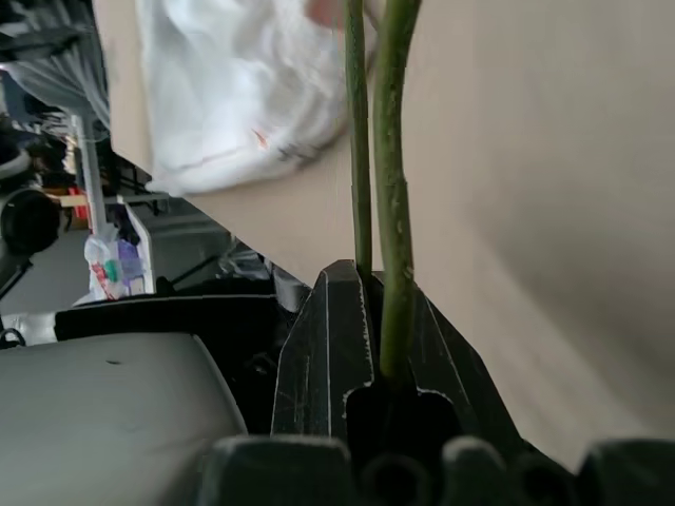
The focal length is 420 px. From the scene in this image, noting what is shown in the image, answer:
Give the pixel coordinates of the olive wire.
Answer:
[394,158]

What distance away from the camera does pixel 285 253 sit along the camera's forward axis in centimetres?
22.9

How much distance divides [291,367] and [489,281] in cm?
8.2

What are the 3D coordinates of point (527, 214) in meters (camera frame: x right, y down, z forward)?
(0.054, -0.010, 0.113)

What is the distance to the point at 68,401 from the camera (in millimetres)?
237

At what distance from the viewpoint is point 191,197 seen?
35.3cm

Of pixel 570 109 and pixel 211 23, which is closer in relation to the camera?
pixel 570 109

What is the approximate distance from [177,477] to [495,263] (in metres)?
0.20

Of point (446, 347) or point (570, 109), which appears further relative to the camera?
point (570, 109)

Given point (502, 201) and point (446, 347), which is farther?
point (502, 201)

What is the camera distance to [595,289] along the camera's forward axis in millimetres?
102

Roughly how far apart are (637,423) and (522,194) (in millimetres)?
62

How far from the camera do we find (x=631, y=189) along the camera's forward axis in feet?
0.30

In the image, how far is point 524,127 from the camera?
111mm

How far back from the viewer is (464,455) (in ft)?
0.17

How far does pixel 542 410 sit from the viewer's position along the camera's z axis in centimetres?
11.7

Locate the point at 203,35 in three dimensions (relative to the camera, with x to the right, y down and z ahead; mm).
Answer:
(-83, -140, 265)

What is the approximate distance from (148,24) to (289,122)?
0.24 m
